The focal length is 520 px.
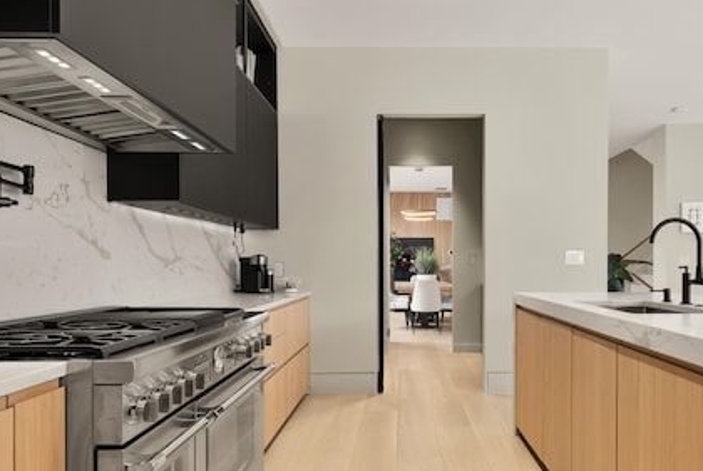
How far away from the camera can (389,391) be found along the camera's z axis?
14.0 ft

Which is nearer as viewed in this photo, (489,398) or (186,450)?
(186,450)

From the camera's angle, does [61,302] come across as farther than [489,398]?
No

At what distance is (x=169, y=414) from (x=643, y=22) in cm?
421

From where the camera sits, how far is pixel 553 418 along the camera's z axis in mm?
2251

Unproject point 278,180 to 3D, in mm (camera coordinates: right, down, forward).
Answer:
(-578, -443, 4423)

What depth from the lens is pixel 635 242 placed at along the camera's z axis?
8.91 meters

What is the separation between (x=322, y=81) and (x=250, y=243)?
1464 mm

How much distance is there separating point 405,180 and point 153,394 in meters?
9.79

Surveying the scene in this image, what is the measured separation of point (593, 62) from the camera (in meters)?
4.24

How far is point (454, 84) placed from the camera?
433 cm

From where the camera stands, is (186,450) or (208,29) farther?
(208,29)

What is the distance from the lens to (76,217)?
2.19 metres

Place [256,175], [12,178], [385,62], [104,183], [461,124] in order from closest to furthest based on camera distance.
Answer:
[12,178] → [104,183] → [256,175] → [385,62] → [461,124]

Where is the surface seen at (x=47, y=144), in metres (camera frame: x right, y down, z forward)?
(-1.10, -0.32, 2.07)

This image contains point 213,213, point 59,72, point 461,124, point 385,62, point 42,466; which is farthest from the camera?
point 461,124

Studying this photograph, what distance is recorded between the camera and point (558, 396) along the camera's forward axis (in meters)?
2.18

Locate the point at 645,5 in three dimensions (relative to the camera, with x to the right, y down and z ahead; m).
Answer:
(2.10, -1.63, 3.62)

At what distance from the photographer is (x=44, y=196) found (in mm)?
2024

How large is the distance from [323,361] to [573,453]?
2567mm

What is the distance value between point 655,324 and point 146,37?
1.64 m

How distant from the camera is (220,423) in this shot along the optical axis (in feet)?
5.81

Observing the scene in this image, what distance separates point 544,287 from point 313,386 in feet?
6.79
